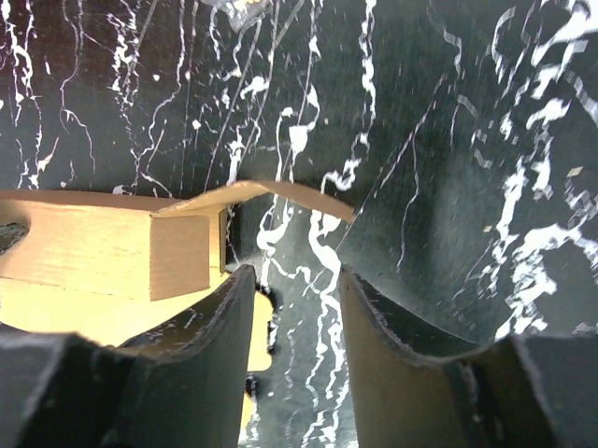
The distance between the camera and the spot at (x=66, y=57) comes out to 293 millimetres.
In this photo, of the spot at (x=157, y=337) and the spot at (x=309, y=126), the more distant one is the spot at (x=309, y=126).
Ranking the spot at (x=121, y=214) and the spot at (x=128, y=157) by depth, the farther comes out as the spot at (x=128, y=157).
